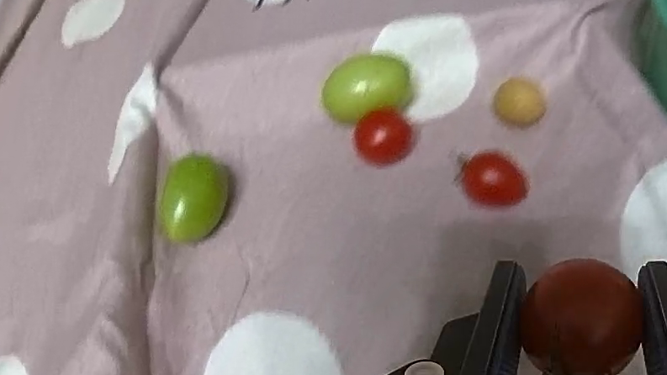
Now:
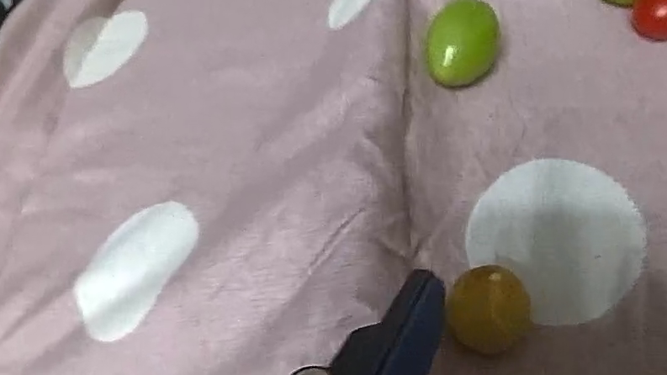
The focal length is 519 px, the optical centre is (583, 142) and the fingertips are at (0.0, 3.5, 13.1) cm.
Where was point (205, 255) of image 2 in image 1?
out of view
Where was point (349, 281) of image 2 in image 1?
out of view
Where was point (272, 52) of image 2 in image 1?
[68, 206]
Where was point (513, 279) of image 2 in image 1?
out of view
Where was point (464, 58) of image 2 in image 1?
[191, 217]
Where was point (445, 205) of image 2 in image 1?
[182, 364]
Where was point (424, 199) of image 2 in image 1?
[165, 361]
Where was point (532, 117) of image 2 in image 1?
[255, 266]
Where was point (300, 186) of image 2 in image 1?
[72, 360]
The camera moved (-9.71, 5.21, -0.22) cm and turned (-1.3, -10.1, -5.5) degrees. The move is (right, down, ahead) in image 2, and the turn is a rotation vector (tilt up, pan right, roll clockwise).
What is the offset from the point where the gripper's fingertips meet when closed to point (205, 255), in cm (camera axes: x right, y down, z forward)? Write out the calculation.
Match in image 1: out of view, so can't triangulate
Depth by eye ~ 14.2 cm
Right of the camera ~ -13.1 cm
Down from the camera ~ 3.9 cm
From the fingertips = (right, down, depth) - fingertips = (-13.1, 3.9, 14.2) - (0.0, 3.5, 13.1) = (-13.1, 0.4, 1.1) cm
If I closed now, would that point be between the fingertips? no
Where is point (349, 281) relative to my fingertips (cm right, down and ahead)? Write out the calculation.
Match in image 1: out of view, so can't triangulate
Depth by eye ~ 13.6 cm
Right of the camera ~ -6.8 cm
Down from the camera ~ 4.0 cm
From the fingertips = (right, down, depth) - fingertips = (-6.8, 4.0, 13.6) - (0.0, 3.5, 13.1) = (-6.8, 0.5, 0.5) cm
If I closed now, would that point be between the fingertips? no
